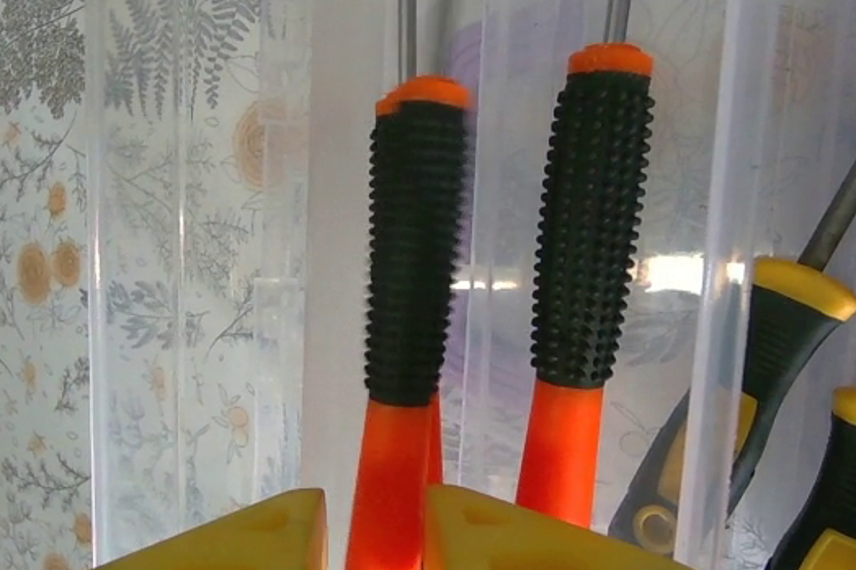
Input: Give the distance from the end effector fingertips to the orange-and-black screwdriver at (414,245).
Output: 4.0 cm
